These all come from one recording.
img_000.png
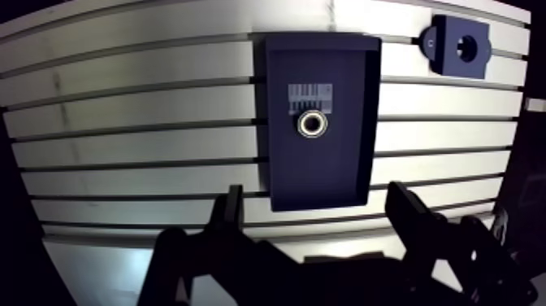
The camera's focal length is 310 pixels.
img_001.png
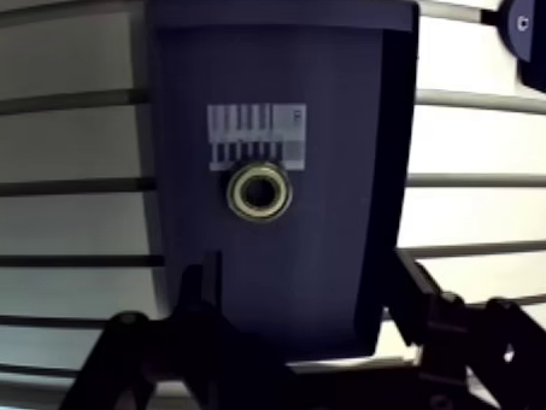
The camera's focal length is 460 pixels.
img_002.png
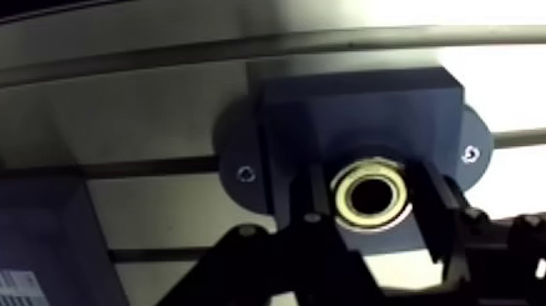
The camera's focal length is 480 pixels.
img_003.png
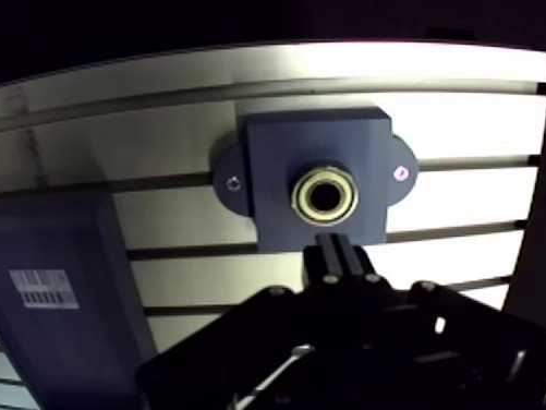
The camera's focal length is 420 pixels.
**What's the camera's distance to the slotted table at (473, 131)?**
The camera sees the slotted table at (473, 131) at a depth of 23.4 centimetres.

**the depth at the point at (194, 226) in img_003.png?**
The estimated depth of the point at (194, 226) in img_003.png from the camera is 25.7 centimetres.

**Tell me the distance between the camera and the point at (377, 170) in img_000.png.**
The scene depth at the point at (377, 170) in img_000.png is 40.1 centimetres.

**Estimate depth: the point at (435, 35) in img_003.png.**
The z-distance from the camera to the point at (435, 35) in img_003.png is 21.1 centimetres.

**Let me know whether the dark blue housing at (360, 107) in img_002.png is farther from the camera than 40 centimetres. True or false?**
false

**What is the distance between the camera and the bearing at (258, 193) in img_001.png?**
The image puts the bearing at (258, 193) in img_001.png at a depth of 24.7 centimetres.

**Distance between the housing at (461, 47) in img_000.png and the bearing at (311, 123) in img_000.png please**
In the real scene, the housing at (461, 47) in img_000.png and the bearing at (311, 123) in img_000.png are separated by 23.1 centimetres, point to point.

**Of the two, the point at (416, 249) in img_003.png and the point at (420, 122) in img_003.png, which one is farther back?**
Between the point at (416, 249) in img_003.png and the point at (420, 122) in img_003.png, the object deeper in the scene is the point at (416, 249) in img_003.png.

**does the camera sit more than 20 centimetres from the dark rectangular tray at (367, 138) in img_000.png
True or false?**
true

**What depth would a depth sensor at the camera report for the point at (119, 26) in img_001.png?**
The point at (119, 26) in img_001.png has a depth from the camera of 21.2 centimetres.

